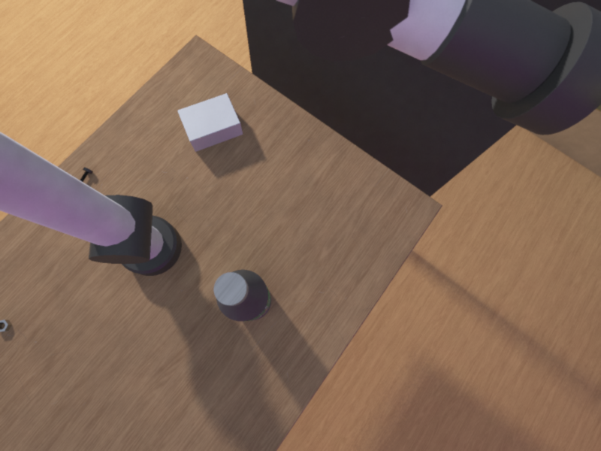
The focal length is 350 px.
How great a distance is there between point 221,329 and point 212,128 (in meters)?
0.32

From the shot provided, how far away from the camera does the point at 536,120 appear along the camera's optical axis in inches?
9.40

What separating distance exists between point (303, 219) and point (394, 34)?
0.38 m

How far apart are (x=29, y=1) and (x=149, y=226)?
1700 millimetres

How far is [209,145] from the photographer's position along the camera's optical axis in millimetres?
606

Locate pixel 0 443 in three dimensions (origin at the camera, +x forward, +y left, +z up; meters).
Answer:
(0.483, 0.413, -0.299)

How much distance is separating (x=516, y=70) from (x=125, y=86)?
1.52m

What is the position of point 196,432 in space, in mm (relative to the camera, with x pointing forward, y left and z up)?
(497, 147, -293)

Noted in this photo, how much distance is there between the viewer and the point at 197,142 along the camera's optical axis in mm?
582

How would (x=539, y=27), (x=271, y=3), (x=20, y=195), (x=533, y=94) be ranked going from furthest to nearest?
(x=271, y=3)
(x=20, y=195)
(x=533, y=94)
(x=539, y=27)

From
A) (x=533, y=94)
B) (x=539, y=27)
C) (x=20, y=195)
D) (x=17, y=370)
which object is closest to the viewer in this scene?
(x=539, y=27)

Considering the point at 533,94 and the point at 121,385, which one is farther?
the point at 121,385

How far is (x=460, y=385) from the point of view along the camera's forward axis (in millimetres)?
1176

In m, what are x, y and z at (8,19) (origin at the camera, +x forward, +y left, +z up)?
(1.462, 1.216, 0.859)

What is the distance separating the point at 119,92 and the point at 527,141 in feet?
5.41

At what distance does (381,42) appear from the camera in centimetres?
22.8

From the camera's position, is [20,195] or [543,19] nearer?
[543,19]

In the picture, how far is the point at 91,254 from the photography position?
417 mm

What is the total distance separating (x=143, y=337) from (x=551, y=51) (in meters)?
0.57

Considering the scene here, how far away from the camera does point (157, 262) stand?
52.0 centimetres

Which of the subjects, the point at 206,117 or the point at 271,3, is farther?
the point at 271,3

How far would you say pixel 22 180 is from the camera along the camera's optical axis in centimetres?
26.1

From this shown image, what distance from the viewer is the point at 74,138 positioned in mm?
1339
